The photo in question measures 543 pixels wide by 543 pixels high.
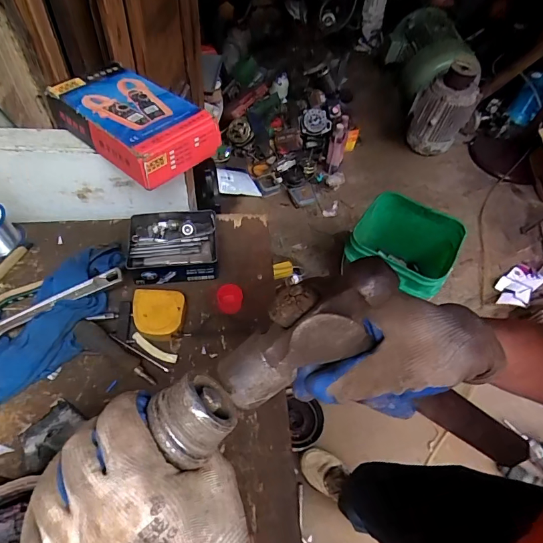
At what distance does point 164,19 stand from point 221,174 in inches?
24.38

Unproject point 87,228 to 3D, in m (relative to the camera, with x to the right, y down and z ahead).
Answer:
(-0.293, -0.069, 0.592)

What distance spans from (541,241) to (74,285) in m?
1.340

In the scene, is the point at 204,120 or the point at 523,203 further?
the point at 523,203

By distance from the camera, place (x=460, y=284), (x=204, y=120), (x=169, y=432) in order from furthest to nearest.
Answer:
(x=460, y=284)
(x=204, y=120)
(x=169, y=432)

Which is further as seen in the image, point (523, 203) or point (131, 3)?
point (523, 203)

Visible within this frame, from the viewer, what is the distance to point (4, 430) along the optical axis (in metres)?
0.433

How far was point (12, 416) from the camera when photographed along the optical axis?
17.44 inches

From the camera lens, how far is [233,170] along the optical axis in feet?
4.502

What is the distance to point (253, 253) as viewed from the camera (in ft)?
1.987

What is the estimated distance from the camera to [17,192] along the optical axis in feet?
1.864

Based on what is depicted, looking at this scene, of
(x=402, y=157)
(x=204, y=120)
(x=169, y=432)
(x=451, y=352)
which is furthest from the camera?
(x=402, y=157)

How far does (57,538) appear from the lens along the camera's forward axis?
0.185 meters

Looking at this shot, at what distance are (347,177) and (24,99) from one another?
1055 mm

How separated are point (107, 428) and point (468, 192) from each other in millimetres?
1428

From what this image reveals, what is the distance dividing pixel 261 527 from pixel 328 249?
1044mm

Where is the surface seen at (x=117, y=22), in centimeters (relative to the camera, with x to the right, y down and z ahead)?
(-26.1, -42.2, 61.6)

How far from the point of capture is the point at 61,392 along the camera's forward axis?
467 millimetres

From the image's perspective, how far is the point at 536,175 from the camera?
128.5cm

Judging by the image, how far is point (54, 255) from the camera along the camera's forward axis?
56.9 cm

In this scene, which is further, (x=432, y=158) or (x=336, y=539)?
(x=432, y=158)

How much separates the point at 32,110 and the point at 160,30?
28.9cm

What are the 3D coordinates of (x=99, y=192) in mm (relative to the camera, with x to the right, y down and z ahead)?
(-276, -127, 593)
